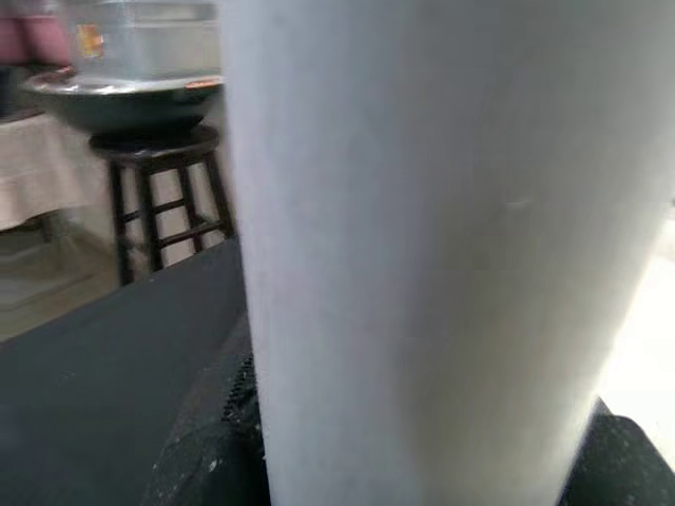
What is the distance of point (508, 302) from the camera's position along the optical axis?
0.05 meters

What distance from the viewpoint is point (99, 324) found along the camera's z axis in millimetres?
285

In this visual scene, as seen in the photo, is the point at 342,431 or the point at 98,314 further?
the point at 98,314

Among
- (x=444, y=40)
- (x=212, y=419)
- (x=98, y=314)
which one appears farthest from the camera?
(x=98, y=314)

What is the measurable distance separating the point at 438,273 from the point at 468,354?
0.01 metres

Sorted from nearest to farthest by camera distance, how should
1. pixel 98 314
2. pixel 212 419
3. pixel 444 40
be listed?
1. pixel 444 40
2. pixel 212 419
3. pixel 98 314

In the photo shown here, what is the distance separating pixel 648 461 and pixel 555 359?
2.5 cm

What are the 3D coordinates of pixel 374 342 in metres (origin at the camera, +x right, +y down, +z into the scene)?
(0.005, 0.011, 0.051)

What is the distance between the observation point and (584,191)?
4.3 centimetres

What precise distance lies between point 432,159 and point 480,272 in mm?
13

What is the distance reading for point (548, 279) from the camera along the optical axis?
1.84 inches

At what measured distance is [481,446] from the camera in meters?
0.06

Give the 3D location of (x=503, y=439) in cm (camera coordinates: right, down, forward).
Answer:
(2.2, 2.5, 5.7)

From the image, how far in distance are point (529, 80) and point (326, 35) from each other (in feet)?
0.06

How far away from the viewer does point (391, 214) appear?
4.4 cm

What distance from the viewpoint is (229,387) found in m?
0.06

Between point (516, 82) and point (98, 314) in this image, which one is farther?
point (98, 314)

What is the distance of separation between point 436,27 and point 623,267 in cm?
3.5

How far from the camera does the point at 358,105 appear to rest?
0.04 metres

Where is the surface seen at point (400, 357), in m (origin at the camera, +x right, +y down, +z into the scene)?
(0.008, 0.013, 0.051)

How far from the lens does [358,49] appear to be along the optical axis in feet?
0.13

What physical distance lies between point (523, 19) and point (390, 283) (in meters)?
0.03

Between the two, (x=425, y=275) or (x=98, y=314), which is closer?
(x=425, y=275)
